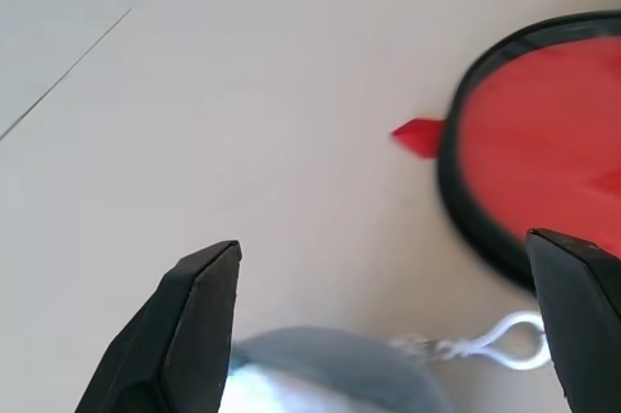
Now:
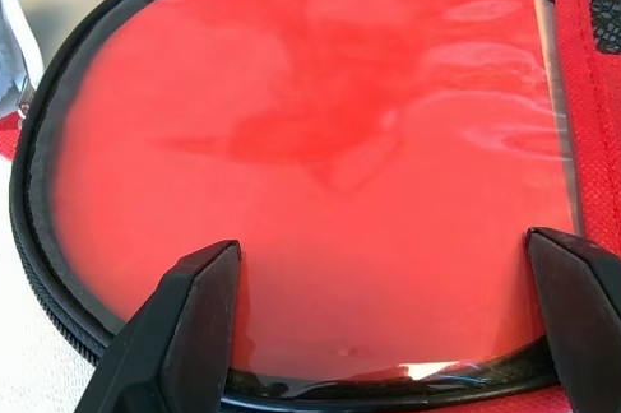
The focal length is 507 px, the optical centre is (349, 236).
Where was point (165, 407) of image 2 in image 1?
on the gripper
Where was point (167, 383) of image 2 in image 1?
on the gripper
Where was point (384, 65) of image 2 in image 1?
out of view
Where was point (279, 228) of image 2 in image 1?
[594, 201]
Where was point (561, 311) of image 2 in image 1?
on the gripper
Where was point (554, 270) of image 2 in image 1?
on the gripper
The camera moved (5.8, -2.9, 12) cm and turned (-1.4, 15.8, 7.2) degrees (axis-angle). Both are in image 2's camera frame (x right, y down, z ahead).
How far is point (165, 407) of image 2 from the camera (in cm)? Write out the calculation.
Match in image 1: it moves with the camera, so can't triangulate
Depth by eye ≈ 7.6 cm
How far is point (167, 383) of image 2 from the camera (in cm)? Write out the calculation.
Match in image 1: it moves with the camera, so can't triangulate
Depth by eye ≈ 7.5 cm
